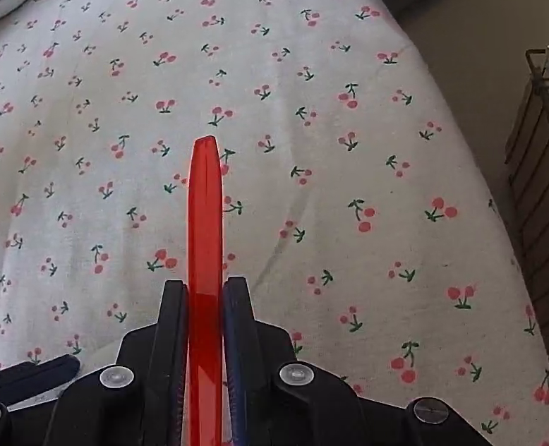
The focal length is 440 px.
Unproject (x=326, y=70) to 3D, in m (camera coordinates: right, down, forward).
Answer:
(0.035, -0.095, 0.262)

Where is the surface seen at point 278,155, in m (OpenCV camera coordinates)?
(0.002, -0.038, 0.245)

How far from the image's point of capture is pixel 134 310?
0.736 feet

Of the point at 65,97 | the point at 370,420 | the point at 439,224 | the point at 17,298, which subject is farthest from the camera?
the point at 65,97

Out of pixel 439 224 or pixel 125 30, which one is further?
pixel 125 30

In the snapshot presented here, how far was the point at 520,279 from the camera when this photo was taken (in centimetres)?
19.3

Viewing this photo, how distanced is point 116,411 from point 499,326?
0.178 m

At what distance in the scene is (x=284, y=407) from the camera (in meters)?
0.076

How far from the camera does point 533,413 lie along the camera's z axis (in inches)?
6.47

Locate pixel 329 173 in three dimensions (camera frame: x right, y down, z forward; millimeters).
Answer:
(30, -26, 234)

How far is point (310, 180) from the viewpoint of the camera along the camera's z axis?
0.235 m

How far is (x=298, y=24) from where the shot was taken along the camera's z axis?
281 millimetres

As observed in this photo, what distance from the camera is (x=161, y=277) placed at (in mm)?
229

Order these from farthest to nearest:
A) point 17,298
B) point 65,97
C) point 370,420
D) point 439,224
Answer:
point 65,97 → point 17,298 → point 439,224 → point 370,420

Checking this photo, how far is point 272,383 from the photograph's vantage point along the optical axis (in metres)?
0.079

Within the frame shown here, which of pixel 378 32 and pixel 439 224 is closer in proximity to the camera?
pixel 439 224

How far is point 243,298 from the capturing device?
10.9 centimetres

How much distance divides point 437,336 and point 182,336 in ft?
0.460

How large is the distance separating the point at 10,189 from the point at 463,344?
0.999 ft

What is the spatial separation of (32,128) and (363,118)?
9.62 inches

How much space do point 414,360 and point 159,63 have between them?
0.836 ft

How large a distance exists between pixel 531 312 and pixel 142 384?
188 millimetres
